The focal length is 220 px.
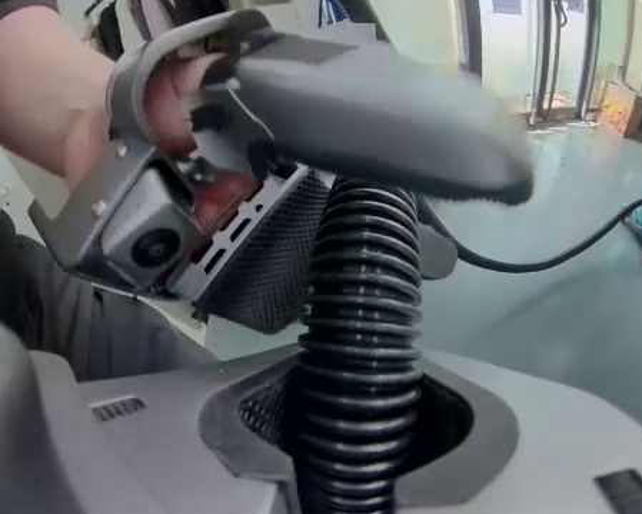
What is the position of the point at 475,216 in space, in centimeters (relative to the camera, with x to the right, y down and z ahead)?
(81.8, -20.9, 95.3)

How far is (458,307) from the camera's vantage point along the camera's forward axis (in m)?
0.751

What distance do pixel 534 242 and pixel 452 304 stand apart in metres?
0.557

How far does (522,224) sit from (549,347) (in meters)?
0.641

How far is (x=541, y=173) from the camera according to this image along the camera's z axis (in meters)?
0.924

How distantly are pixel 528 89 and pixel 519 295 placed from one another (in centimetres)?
189.8

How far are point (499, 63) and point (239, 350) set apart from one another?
2582 millimetres

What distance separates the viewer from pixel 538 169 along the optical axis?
95.0 cm

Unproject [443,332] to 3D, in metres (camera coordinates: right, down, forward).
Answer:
(0.460, 0.301, 0.721)

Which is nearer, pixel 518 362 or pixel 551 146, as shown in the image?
pixel 518 362

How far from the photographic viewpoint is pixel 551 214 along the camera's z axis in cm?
76.3

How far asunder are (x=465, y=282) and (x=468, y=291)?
0.140 ft

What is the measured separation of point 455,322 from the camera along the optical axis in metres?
0.721

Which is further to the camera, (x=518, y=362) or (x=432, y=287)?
(x=432, y=287)

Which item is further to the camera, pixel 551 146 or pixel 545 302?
pixel 551 146

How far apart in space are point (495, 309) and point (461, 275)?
210mm

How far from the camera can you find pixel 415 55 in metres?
0.986

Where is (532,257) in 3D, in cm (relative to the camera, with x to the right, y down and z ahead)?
(96.1, 1.7, 70.5)

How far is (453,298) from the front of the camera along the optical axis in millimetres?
778

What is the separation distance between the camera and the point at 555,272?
24.24 inches

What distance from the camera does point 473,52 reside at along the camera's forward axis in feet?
2.875
